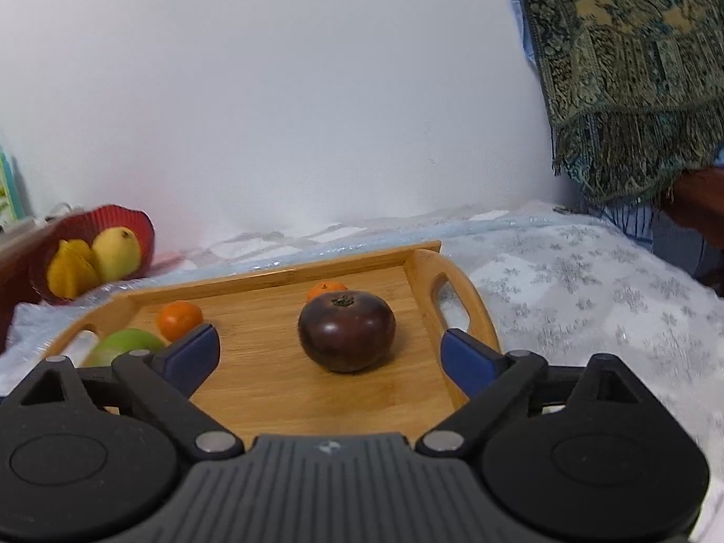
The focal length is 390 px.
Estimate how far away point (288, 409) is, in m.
0.230
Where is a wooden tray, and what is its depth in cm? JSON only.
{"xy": [462, 284], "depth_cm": 27.1}
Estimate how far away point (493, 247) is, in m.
0.423
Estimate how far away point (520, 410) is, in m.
0.072
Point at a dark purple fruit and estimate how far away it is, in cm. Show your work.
Location: (347, 332)
Edges: (297, 327), (395, 336)
Size in the image = √((395 - 297)² + (336 - 327)²) = 98 px
Physical size ≈ 6.5 cm
Depth = focal length · physical size / size in the image = 390 · 6.5 / 98 = 25.9 cm
